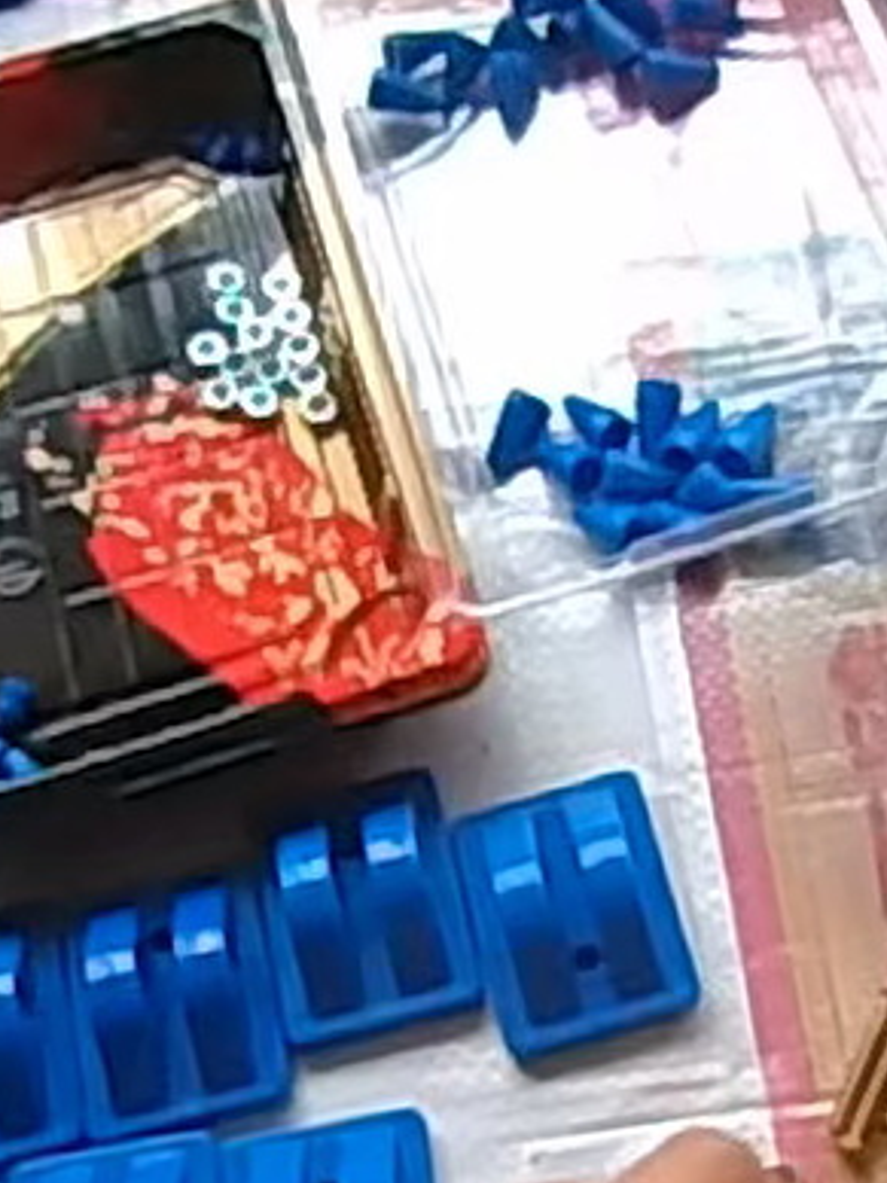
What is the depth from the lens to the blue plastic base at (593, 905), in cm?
39.0
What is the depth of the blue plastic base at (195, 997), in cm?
38.5
